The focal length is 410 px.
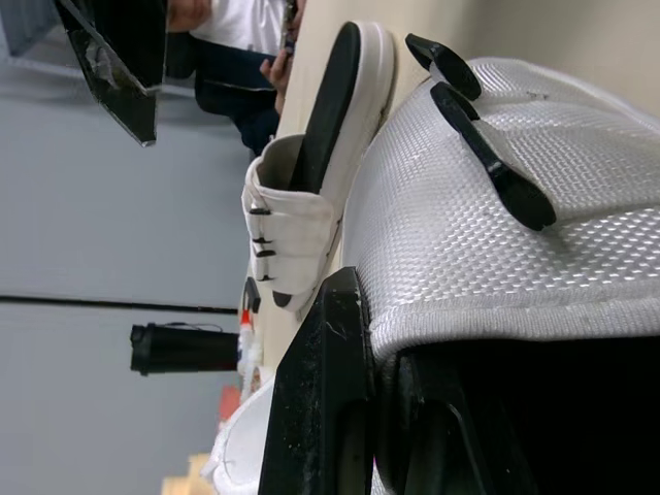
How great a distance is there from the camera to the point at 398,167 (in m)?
0.097

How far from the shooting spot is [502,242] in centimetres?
6.4

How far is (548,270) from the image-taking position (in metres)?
0.060

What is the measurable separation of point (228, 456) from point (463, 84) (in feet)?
0.536

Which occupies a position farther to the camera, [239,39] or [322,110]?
[239,39]

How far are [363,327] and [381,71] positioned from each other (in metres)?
0.233

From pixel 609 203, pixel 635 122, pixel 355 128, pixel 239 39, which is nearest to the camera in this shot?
pixel 609 203

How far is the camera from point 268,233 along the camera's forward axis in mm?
330

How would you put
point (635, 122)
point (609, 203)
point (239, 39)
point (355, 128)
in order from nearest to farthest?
point (609, 203)
point (635, 122)
point (355, 128)
point (239, 39)

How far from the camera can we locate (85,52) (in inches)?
5.58

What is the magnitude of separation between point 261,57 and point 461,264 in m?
1.155

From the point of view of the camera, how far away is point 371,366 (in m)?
0.060

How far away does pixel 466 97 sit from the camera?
9.9 centimetres

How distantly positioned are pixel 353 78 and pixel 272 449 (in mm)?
247

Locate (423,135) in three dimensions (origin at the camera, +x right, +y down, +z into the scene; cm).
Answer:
(2.1, -2.6, 9.6)

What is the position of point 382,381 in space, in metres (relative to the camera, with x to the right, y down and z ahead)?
(0.007, 0.020, 0.062)

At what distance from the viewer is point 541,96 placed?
0.342 feet

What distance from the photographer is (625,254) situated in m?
0.060

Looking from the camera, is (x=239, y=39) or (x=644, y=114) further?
(x=239, y=39)

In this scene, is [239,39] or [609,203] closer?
[609,203]

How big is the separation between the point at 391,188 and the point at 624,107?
0.221 ft

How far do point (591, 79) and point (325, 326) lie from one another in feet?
0.363

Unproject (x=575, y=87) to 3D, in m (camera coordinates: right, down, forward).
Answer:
(0.068, -0.045, 0.114)
